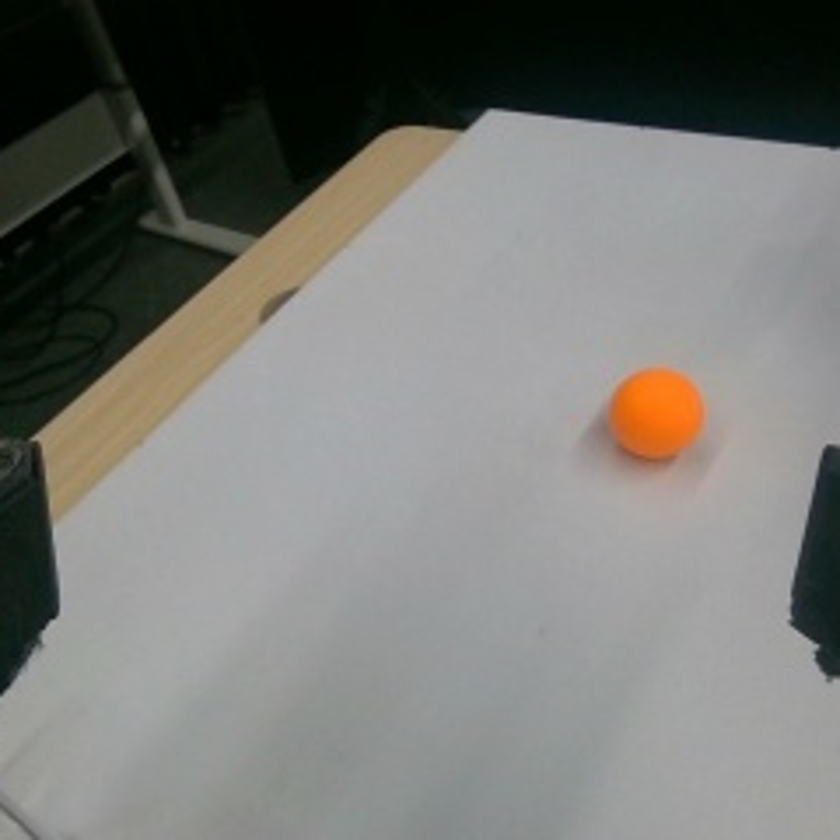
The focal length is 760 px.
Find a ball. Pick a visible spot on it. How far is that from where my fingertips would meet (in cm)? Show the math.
Where the fingertips would meet: at (421, 470), depth ≈ 11.4 cm
Ball: at (656, 418), depth ≈ 32.8 cm
Forward = object depth − fingertip depth = 32.8 − 11.4 = 21.4 cm
Right of the fingertips ≈ 12.0 cm
Down from the fingertips ≈ -0.8 cm
Distance = √(forward² + right² + down²) = √(21.4² + 12.0² + (-0.8)²) = 24.5 cm
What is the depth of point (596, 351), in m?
0.41
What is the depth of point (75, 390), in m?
1.61
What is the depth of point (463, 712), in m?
0.29
